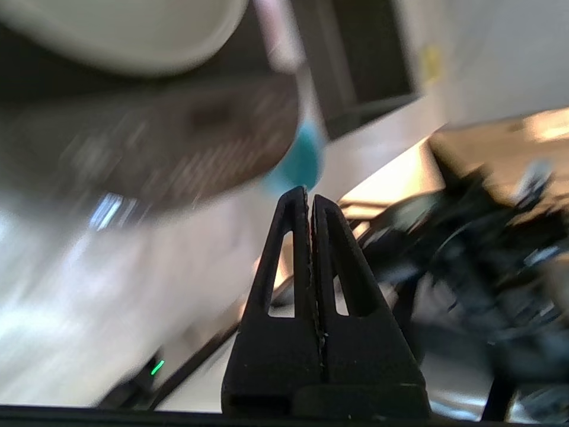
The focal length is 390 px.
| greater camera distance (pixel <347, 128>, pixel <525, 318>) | Pixel <347, 128> |
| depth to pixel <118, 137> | 0.25 metres |
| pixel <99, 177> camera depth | 0.24 metres |
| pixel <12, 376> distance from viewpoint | 0.31 metres |
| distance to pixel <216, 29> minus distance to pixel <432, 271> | -0.28 metres |
